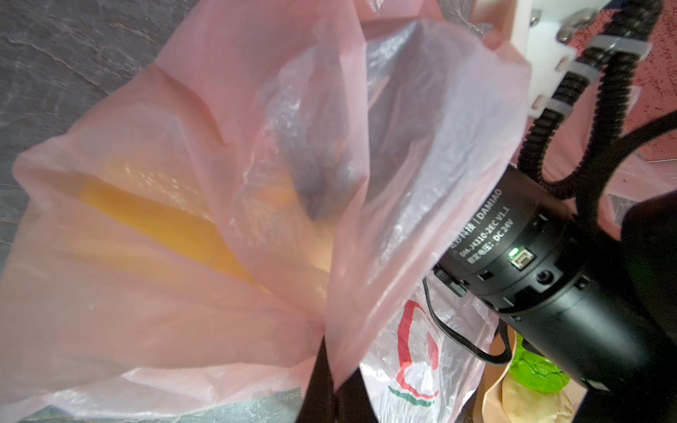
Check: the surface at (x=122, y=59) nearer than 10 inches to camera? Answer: yes
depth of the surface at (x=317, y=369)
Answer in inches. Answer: Along the camera's viewing axis, the surface at (x=317, y=369) is 3 inches out.
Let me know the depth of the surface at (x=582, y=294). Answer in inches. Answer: The surface at (x=582, y=294) has a depth from the camera of 4 inches.
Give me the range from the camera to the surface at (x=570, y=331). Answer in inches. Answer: Relative to the camera, the surface at (x=570, y=331) sits at a depth of 4 inches.
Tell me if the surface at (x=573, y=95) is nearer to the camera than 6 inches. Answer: yes
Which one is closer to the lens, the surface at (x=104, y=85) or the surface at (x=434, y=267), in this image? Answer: Looking at the surface at (x=104, y=85) and the surface at (x=434, y=267), the camera sits closer to the surface at (x=434, y=267).
